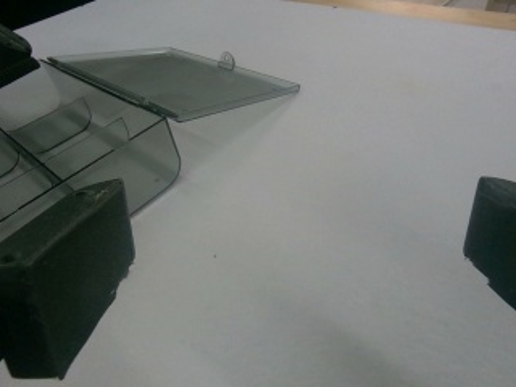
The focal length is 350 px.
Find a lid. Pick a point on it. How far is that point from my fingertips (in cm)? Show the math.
Where the fingertips would meet: at (301, 220), depth ≈ 11.2 cm
Lid: at (187, 86), depth ≈ 31.9 cm
Ahead = object depth - fingertip depth = 31.9 - 11.2 = 20.7 cm
Right of the fingertips ≈ -8.6 cm
Down from the fingertips ≈ -10.7 cm
Distance = √(ahead² + right² + down²) = √(20.7² + (-8.6)² + (-10.7)²) = 24.8 cm
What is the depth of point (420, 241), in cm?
17.5
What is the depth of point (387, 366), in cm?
13.6
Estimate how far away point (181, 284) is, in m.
0.172
